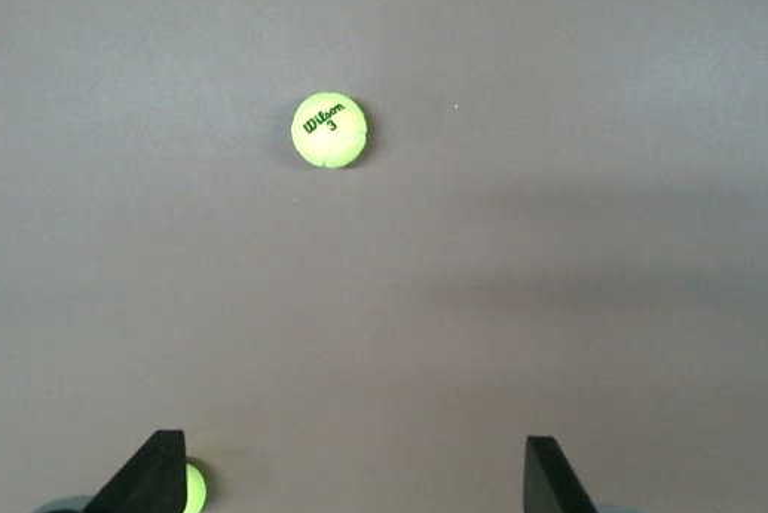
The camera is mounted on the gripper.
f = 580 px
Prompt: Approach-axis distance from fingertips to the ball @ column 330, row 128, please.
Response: Roughly 35.9 cm.

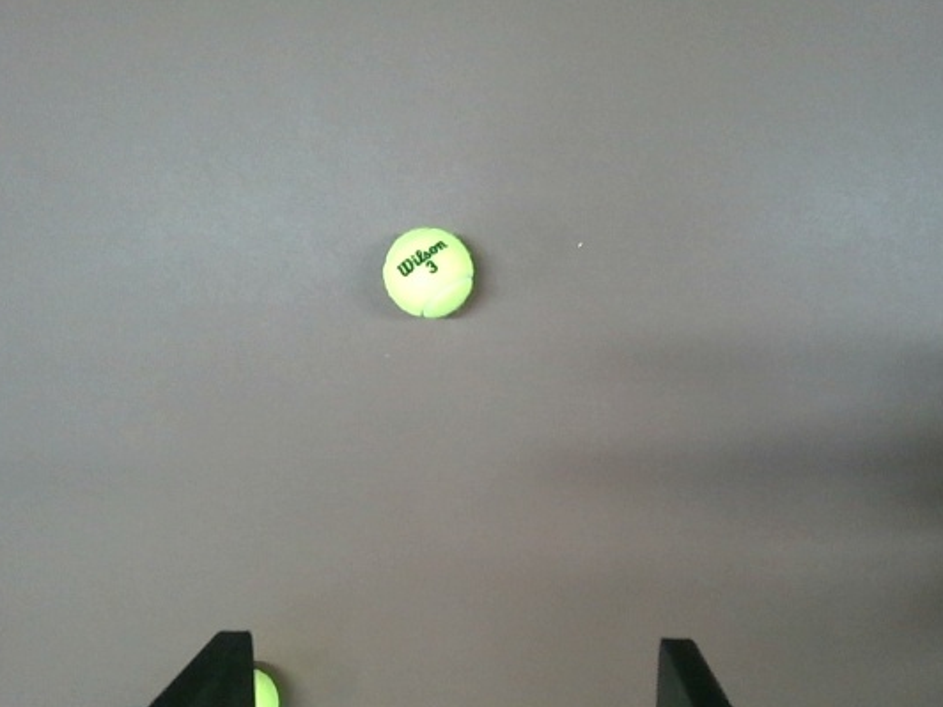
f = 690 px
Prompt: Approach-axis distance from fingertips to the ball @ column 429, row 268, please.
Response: Roughly 35.8 cm.

